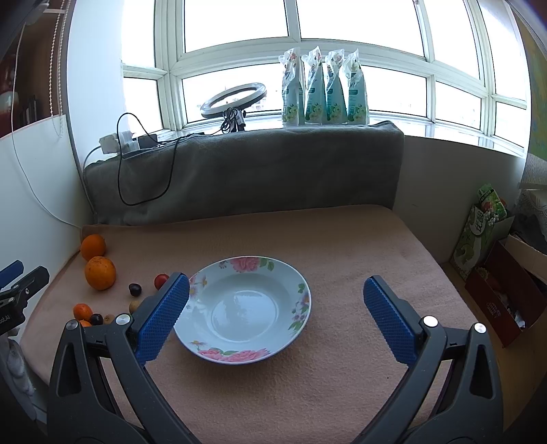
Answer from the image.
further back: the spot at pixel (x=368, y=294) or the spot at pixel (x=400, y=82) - The spot at pixel (x=400, y=82)
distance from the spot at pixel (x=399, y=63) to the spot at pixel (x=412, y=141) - 97.5 cm
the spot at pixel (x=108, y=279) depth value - 29.6 cm
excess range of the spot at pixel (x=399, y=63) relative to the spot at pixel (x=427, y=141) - 46.2 cm
